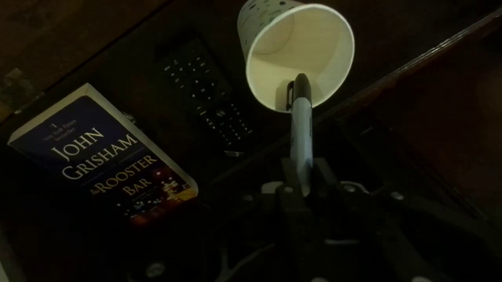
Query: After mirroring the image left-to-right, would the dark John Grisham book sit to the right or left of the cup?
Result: right
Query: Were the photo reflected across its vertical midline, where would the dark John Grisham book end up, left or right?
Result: right
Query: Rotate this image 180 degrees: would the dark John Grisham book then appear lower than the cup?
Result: no
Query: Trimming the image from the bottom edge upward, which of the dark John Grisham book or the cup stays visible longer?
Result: the cup
